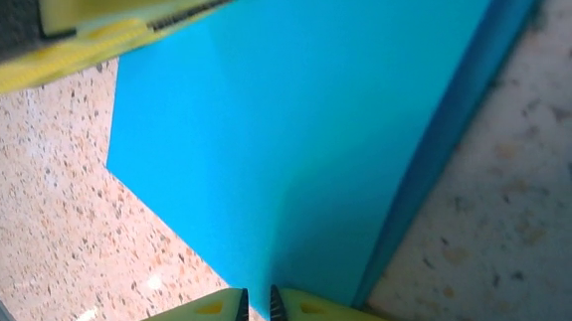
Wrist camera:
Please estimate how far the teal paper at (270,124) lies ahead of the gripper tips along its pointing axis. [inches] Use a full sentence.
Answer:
The forward distance from the fingertips along the approach axis to the teal paper at (270,124) is 0.4 inches.
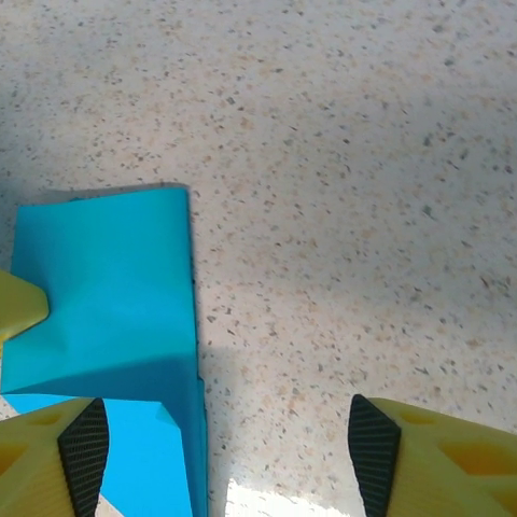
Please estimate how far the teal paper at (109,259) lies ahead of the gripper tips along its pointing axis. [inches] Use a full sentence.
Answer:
The forward distance from the fingertips along the approach axis to the teal paper at (109,259) is 5.0 inches.
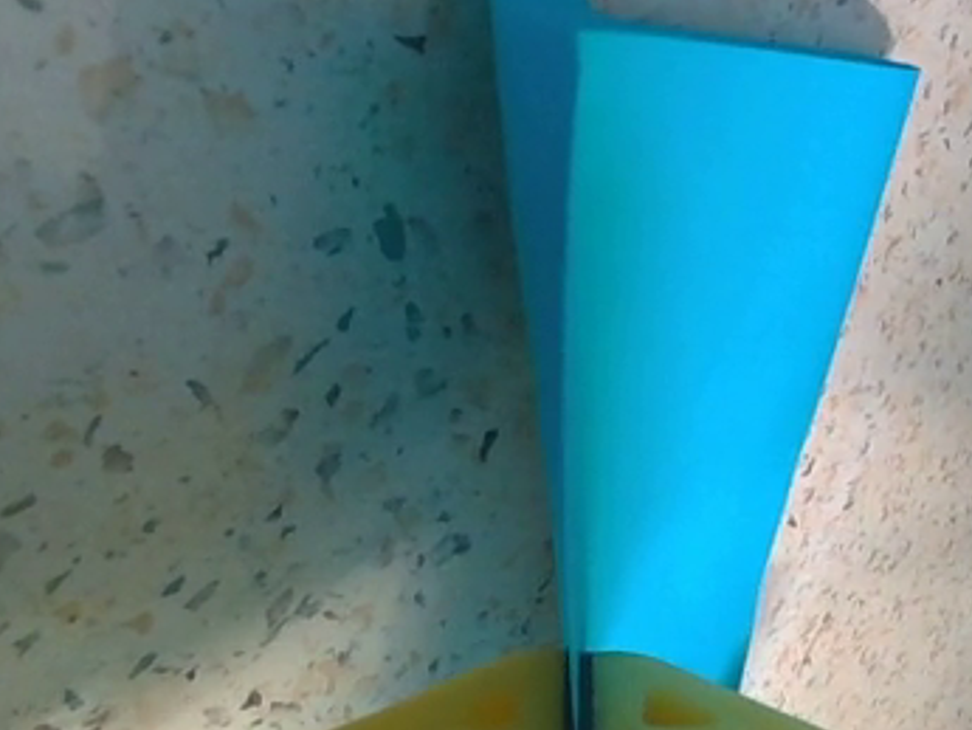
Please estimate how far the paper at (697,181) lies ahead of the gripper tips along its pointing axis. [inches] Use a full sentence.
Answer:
The forward distance from the fingertips along the approach axis to the paper at (697,181) is 1.5 inches.
